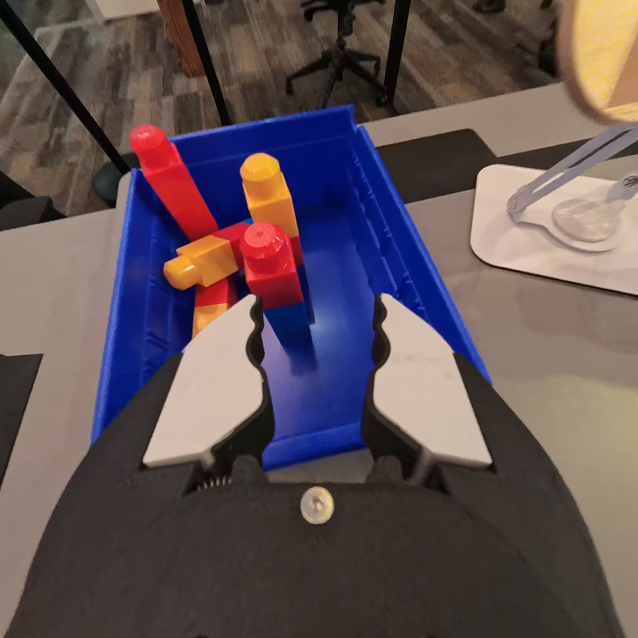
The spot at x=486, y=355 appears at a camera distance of 9.9 in.
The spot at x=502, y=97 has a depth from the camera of 16.9 in.
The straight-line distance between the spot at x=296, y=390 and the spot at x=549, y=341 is 9.6 in.
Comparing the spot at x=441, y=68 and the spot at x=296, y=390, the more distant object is the spot at x=441, y=68.
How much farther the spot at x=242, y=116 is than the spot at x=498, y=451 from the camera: 65.2 in.
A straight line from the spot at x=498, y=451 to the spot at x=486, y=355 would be 8.8 in long.
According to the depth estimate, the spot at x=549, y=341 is 10.0 in from the camera.
